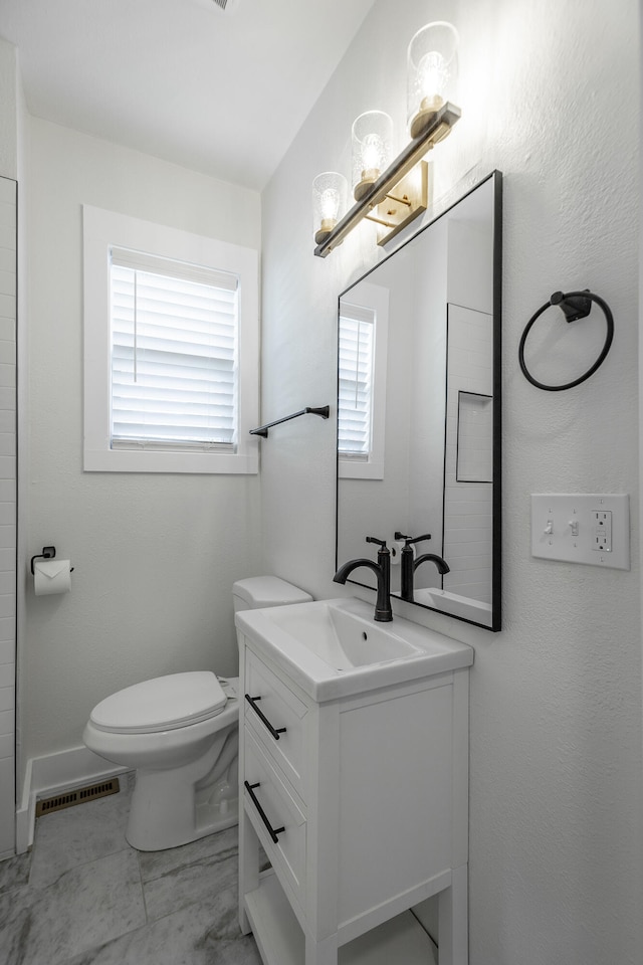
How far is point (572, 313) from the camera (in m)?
0.792
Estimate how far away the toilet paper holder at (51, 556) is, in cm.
183.8
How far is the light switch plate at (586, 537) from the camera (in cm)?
79.4
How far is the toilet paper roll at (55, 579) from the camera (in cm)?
177.3
